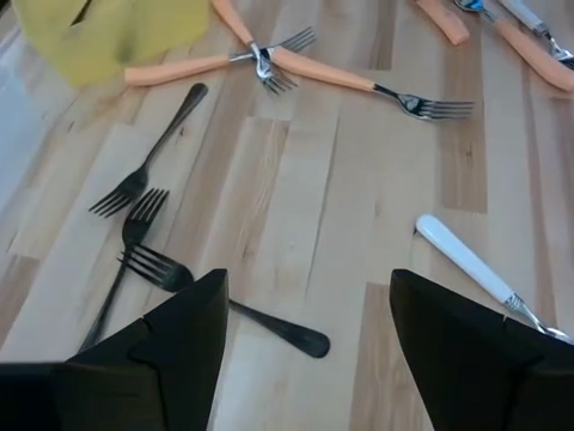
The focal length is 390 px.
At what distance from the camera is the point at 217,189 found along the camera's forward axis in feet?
1.12

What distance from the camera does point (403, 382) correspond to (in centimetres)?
26.4

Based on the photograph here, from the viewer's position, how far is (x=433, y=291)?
89 millimetres

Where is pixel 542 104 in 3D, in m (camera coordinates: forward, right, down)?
(0.370, 0.240, -0.104)

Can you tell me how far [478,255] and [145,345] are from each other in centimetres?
29.5

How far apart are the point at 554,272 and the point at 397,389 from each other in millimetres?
150

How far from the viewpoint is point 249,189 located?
1.118 feet

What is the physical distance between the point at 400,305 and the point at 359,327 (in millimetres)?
193

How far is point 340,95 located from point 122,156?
22.0 cm

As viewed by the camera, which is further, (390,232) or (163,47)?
(163,47)

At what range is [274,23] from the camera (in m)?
0.44

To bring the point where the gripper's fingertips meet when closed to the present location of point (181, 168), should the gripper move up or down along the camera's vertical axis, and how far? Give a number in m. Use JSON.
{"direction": "up", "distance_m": 0.064}

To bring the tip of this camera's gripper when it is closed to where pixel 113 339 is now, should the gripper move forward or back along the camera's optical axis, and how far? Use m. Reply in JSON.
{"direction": "back", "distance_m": 0.044}

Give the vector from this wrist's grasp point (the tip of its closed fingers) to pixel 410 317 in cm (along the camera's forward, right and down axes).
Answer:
(-1.6, 2.3, 0.4)

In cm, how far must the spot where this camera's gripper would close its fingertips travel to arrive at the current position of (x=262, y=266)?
20.0

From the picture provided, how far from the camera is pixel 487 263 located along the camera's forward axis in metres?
0.30

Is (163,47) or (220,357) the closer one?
(220,357)

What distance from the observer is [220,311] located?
0.09 meters

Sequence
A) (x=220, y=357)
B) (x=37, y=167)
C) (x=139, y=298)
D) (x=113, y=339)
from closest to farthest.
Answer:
1. (x=113, y=339)
2. (x=220, y=357)
3. (x=139, y=298)
4. (x=37, y=167)

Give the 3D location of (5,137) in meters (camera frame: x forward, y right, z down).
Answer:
(0.331, -0.249, -0.069)

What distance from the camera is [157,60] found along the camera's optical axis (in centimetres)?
42.3

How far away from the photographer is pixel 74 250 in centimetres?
32.0

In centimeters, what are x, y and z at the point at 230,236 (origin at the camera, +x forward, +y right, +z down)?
(32.0, -4.7, 1.7)

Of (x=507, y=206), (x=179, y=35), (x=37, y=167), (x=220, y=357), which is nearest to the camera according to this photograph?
(x=220, y=357)

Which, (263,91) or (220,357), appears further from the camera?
(263,91)

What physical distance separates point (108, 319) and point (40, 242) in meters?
0.10

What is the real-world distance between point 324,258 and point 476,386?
23.9 cm
